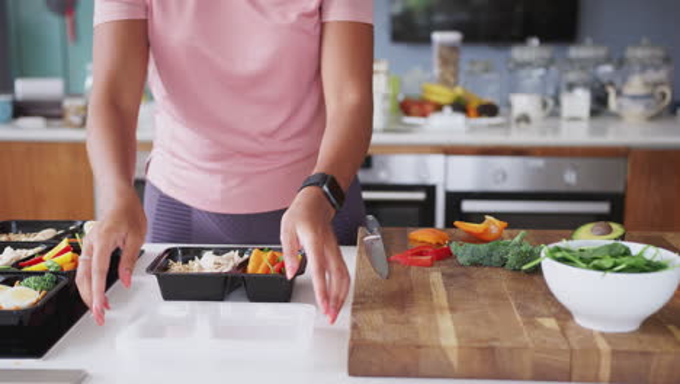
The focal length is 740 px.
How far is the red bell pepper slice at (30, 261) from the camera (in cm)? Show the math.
Opposite edges: (18, 265), (42, 259)
Real size ≈ 3.4 cm
Size in the image = √((42 - 18)² + (265 - 259)²) = 25 px
Distance = focal length · real size / size in the image = 740 · 3.4 / 25 = 100.6 cm
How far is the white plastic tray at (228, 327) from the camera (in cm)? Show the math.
Opposite edges: (118, 333), (313, 336)
Real size ≈ 22.5 cm
Size in the image = √((313 - 118)² + (336 - 333)²) = 195 px
Distance = focal length · real size / size in the image = 740 · 22.5 / 195 = 85.4 cm
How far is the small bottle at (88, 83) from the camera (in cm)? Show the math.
Opposite edges: (90, 62), (86, 100)
Real size ≈ 14.4 cm
Size in the image = √((90 - 86)² + (100 - 62)²) = 38 px
Distance = focal length · real size / size in the image = 740 · 14.4 / 38 = 280.4 cm
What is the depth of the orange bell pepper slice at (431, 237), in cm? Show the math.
Opposite edges: (408, 237), (449, 237)
Real size ≈ 6.5 cm
Size in the image = 449 - 408 = 41 px
Distance = focal length · real size / size in the image = 740 · 6.5 / 41 = 117.3 cm
